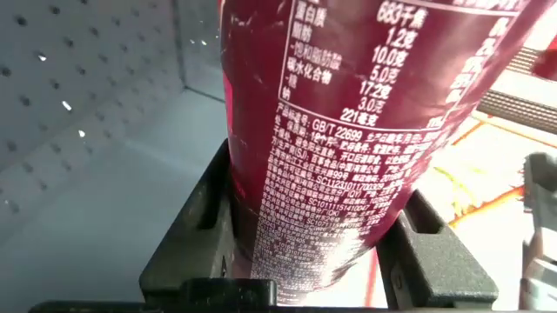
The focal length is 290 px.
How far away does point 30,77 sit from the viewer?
0.688 ft

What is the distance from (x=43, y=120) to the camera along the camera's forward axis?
0.231 meters

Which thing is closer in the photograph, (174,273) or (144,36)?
(174,273)

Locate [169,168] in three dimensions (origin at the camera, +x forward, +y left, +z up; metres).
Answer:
(0.304, 0.117, -0.009)

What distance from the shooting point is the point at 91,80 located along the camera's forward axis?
0.858ft

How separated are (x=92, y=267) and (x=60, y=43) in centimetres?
17.9

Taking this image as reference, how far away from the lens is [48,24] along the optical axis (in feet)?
0.685

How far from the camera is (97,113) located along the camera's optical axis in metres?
0.279

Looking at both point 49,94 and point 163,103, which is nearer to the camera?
point 49,94

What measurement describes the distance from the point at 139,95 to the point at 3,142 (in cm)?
14.1

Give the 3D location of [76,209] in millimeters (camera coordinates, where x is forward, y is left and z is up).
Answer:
(255, 183, -44)

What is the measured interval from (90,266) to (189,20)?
1.009 feet

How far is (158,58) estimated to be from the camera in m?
0.340

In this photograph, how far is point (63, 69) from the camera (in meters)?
0.231

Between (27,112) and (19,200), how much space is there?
75mm

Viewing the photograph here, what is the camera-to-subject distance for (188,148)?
328 millimetres

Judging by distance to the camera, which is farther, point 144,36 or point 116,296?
point 144,36

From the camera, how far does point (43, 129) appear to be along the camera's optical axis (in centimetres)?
23.4

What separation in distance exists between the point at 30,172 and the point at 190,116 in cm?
17.5

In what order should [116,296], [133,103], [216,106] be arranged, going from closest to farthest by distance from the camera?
1. [116,296]
2. [133,103]
3. [216,106]

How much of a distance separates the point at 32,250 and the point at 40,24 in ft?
0.572

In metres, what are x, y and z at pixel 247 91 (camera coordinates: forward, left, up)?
(0.061, 0.007, 0.015)

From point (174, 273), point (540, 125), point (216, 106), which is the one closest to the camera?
point (174, 273)
